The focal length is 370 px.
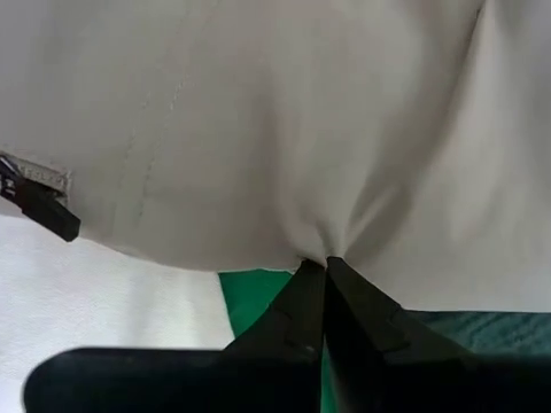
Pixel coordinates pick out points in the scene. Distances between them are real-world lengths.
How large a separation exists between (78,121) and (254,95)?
0.234ft

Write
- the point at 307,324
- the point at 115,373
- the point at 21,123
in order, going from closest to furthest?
the point at 115,373
the point at 307,324
the point at 21,123

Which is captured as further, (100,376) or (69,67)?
(69,67)

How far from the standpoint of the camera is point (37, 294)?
0.161 meters

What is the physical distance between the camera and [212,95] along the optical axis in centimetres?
15.5

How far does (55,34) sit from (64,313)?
11.8cm

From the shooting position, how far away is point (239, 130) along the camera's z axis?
5.99 inches

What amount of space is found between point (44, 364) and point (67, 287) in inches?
5.77

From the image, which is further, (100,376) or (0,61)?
(0,61)

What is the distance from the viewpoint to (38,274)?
0.162 meters

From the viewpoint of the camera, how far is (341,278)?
88 millimetres

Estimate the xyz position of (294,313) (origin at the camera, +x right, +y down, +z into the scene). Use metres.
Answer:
(0.004, 0.020, 0.070)

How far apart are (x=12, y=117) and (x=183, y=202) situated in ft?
0.251

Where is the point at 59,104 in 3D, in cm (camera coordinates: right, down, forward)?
(-8.7, -4.1, 14.9)

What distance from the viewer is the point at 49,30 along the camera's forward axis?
153 millimetres

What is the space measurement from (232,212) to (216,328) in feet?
0.198

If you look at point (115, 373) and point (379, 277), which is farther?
point (379, 277)

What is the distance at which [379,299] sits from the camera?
76 millimetres

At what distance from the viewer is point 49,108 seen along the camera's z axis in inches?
5.87

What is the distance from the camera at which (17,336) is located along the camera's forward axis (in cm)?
15.7

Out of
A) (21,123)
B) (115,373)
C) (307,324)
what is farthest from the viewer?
(21,123)

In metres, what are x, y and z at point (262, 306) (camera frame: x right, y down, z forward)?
(-0.006, 0.048, 0.175)

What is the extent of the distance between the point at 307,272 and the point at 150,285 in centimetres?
10.2
